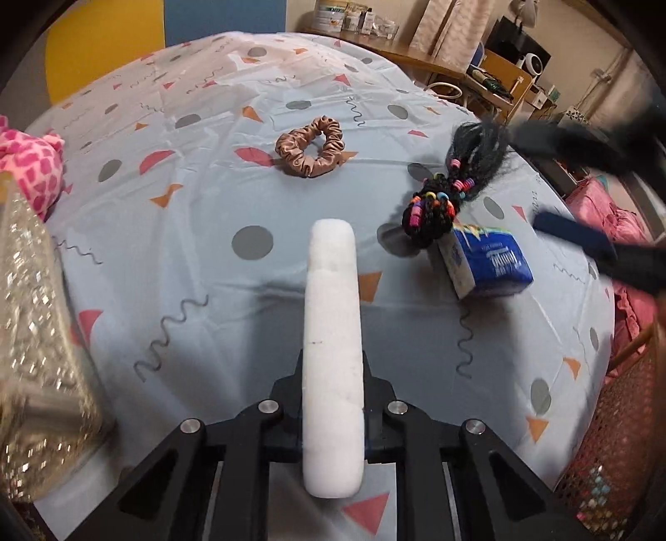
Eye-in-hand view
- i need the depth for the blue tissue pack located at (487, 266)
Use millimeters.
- ~151 millimeters.
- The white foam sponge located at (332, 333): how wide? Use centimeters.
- ~1.8 centimeters.
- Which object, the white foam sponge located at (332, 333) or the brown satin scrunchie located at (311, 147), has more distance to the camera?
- The brown satin scrunchie.
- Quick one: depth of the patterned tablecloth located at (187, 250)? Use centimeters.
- ~14.6 centimeters.
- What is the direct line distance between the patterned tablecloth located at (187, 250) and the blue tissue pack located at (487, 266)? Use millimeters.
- ~200 millimeters.
